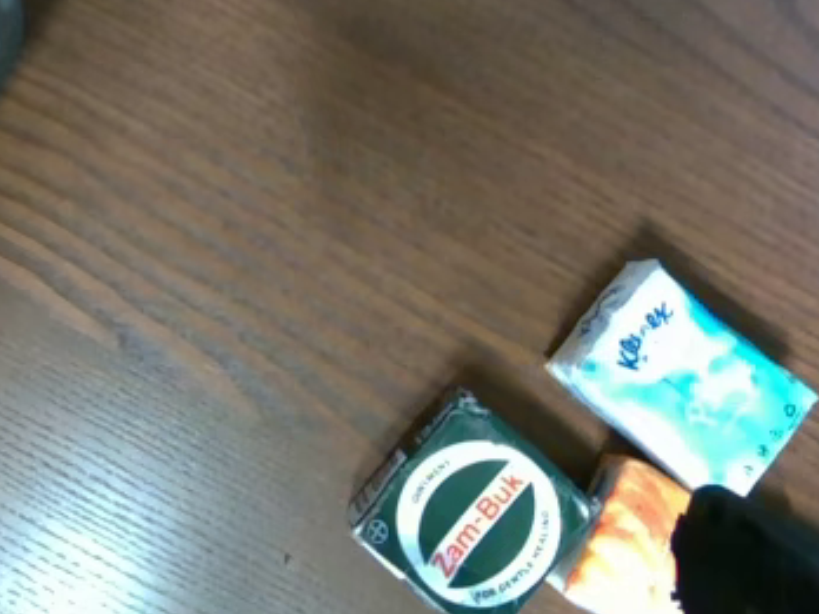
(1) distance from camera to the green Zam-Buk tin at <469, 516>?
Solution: 26.0 cm
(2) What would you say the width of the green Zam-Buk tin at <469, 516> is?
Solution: 6.5 cm
